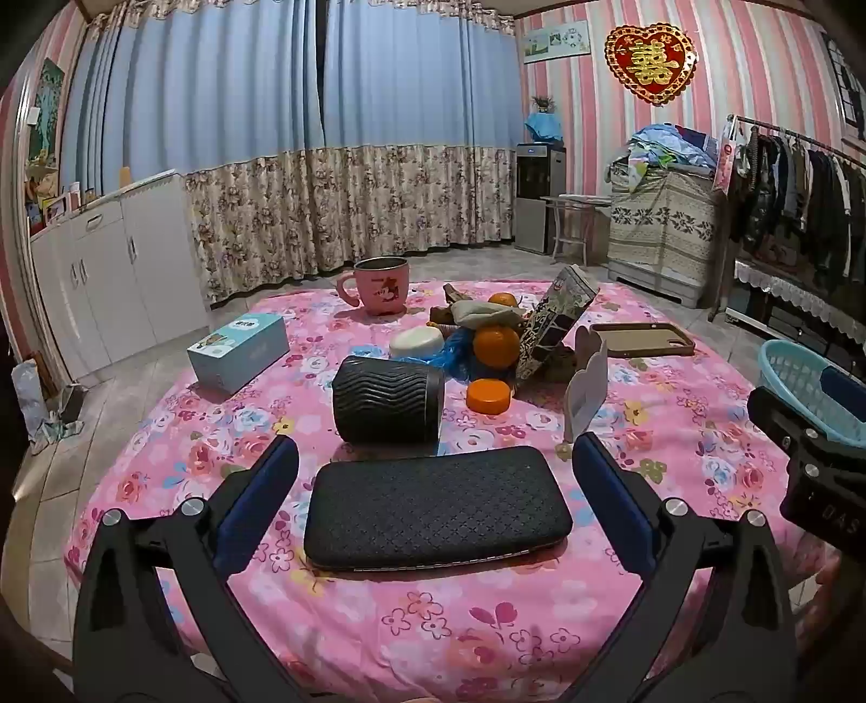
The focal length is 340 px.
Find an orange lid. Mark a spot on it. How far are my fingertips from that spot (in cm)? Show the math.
Where the fingertips would meet: pixel (432, 431), depth: about 13.1 cm
Orange lid: pixel (489, 396), depth: about 28.1 cm
Ahead = object depth - fingertip depth = 28.1 - 13.1 = 15.0 cm
Right of the fingertips: about 4.8 cm
Down from the fingertips: about 1.0 cm
Total distance = sqrt(ahead^2 + right^2 + down^2) = sqrt(15.0^2 + 4.8^2 + 1.0^2) = 15.8 cm
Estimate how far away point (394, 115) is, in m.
2.139
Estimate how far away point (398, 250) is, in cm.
268.0
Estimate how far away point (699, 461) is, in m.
0.192
